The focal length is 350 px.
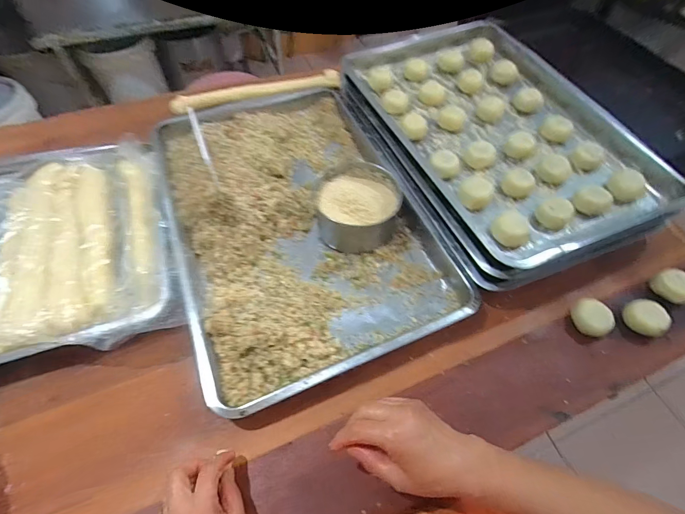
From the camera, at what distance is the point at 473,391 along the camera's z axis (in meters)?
0.48

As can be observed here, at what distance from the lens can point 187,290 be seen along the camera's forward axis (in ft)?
1.68

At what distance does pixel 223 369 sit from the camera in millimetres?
475

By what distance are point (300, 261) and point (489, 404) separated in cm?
35.0

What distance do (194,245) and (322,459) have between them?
37.8 centimetres

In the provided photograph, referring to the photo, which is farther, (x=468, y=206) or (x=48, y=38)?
(x=48, y=38)

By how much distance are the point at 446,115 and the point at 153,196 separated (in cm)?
55.7

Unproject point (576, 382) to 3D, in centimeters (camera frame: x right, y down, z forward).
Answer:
(32.2, 17.3, 47.0)

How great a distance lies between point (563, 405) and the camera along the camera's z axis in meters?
0.45

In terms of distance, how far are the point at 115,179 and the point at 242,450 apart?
0.51 meters

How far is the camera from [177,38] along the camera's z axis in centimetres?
165.7

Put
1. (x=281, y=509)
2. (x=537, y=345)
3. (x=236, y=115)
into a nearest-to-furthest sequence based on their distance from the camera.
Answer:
(x=281, y=509) < (x=537, y=345) < (x=236, y=115)

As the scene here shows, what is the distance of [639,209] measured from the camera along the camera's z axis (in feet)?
1.82

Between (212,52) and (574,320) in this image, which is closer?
(574,320)

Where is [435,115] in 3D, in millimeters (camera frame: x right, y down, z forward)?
(189, -285, 711)

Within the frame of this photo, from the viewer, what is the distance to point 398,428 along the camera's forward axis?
33.1 cm

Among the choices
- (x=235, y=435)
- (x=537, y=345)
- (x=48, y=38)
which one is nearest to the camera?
(x=235, y=435)

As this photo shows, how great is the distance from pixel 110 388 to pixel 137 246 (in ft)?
0.69

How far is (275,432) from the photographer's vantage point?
1.515 feet

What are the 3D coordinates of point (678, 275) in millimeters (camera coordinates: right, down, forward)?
(504, 28, 508)

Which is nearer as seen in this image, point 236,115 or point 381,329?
point 381,329

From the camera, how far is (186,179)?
62.7 centimetres

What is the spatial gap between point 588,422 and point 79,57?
7.735 feet
